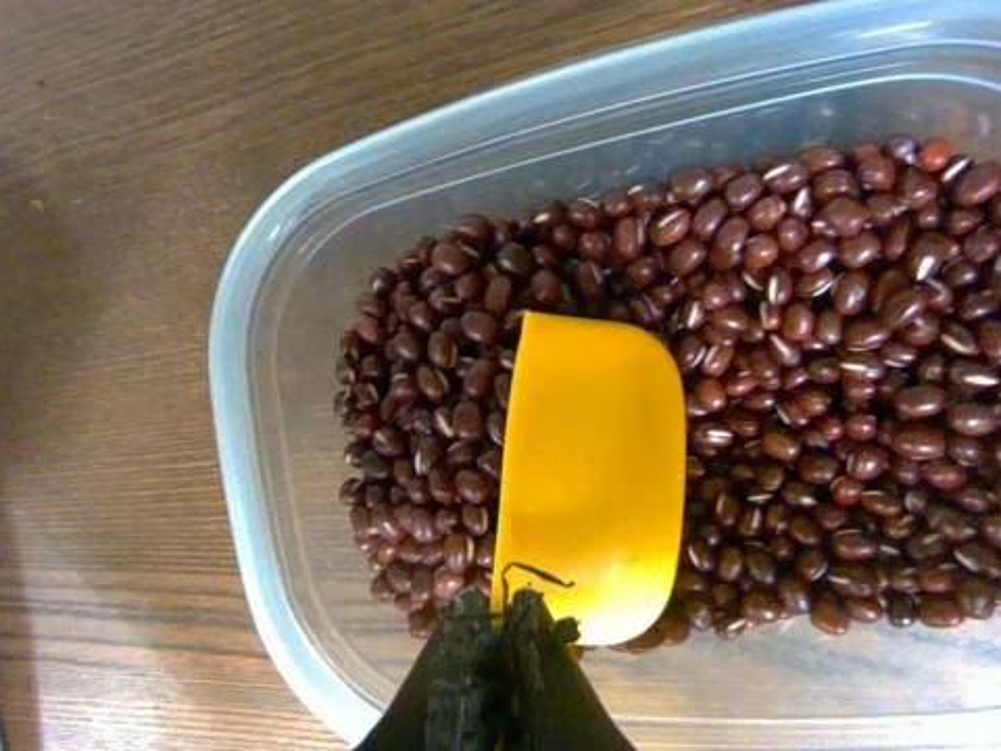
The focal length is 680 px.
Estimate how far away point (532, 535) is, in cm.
10.8
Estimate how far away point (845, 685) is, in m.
0.167
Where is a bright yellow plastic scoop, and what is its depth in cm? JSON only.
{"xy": [597, 434], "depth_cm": 11.4}
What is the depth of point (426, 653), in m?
0.072
